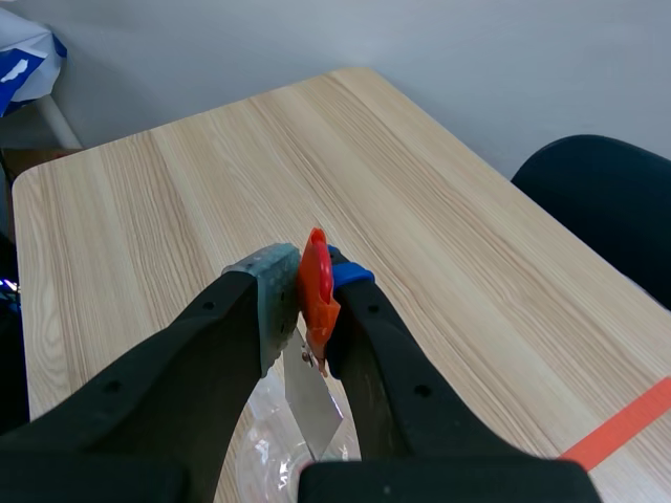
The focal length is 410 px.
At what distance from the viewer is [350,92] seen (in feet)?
2.26

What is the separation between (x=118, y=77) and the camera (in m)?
0.81

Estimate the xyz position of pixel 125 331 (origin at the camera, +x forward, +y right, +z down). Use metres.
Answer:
(0.426, -0.226, 0.087)

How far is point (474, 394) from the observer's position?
1.235 feet

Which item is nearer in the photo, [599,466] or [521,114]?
[599,466]

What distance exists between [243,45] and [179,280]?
0.48 m

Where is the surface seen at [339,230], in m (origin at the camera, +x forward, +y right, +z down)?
(0.505, -0.003, -0.023)

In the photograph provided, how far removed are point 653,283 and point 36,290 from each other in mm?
694

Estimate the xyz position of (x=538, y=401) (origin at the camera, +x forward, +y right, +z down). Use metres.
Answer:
(0.370, 0.179, 0.139)

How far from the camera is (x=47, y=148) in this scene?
93.7cm

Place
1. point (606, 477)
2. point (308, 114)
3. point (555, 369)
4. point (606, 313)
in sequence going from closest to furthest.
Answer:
point (606, 477), point (555, 369), point (606, 313), point (308, 114)

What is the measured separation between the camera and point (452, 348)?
405 mm

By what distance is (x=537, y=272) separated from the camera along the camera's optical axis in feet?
1.49

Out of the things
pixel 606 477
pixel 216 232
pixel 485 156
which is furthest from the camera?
pixel 485 156

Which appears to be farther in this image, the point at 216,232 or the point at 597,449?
the point at 216,232

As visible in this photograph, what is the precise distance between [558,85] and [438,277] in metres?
0.49

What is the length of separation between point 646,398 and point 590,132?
572mm

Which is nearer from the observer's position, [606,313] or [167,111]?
[606,313]

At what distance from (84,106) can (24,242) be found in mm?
497

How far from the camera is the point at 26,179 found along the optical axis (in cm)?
57.9

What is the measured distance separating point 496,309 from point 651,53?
55.7cm

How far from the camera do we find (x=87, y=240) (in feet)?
1.66

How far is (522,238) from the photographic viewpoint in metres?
0.49
